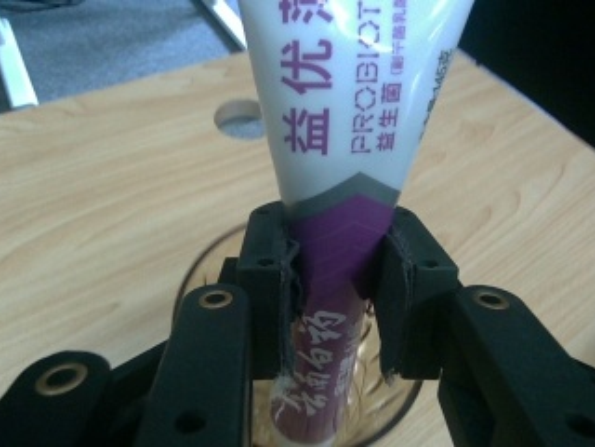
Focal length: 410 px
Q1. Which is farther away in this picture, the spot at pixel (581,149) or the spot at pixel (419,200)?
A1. The spot at pixel (581,149)

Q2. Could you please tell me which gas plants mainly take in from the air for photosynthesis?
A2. Carbon dioxide

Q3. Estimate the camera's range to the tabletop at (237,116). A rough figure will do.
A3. Approx. 33 centimetres

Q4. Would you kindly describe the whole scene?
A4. A black two-fingered gripper is holding a white and purple tube with printed lettering, above or inside a round amber glass container. The container rests on a light wood-grain surface that has a round hole in it. Part of a grey-blue floor can be seen in the background.

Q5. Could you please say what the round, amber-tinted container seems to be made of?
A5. It seems to be made of transparent, amber-tinted glass.

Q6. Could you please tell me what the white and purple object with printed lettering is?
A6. A toothpaste tube

